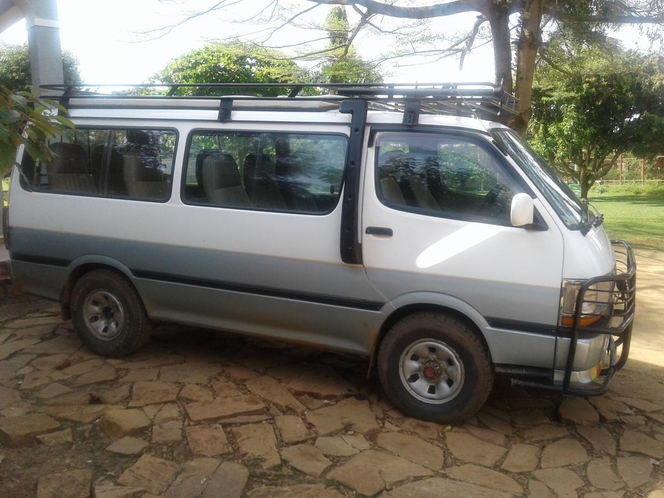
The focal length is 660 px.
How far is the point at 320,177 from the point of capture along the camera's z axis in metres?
4.77

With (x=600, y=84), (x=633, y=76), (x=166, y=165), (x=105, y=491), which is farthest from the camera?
(x=600, y=84)

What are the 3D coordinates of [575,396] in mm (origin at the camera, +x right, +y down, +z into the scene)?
(1763, 1067, 4785)

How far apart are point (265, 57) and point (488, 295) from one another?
267 inches

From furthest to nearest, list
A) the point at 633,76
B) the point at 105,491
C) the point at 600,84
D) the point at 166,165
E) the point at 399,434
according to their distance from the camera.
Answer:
the point at 600,84 > the point at 633,76 > the point at 166,165 > the point at 399,434 > the point at 105,491

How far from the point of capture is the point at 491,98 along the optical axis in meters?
4.62

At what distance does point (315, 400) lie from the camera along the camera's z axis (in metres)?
4.86

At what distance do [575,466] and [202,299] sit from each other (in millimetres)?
2891

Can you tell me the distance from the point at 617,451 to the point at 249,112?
137 inches

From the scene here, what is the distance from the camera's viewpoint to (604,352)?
4.22 m

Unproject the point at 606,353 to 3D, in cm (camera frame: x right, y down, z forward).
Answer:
(179, 68, 432)

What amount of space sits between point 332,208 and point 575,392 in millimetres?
1979

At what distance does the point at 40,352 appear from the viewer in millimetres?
5855

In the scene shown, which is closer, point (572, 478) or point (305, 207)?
point (572, 478)

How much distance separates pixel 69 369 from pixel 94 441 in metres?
1.39

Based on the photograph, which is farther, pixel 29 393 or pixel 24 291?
pixel 24 291

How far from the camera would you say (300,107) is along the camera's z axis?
4816 mm

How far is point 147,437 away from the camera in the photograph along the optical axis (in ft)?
13.8

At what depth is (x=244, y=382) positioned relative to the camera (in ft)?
16.9

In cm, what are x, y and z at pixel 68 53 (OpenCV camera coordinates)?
(-769, -572, 1934)

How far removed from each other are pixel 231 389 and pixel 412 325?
1510 mm

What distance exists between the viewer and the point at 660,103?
934 inches

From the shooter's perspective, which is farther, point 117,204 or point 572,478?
point 117,204
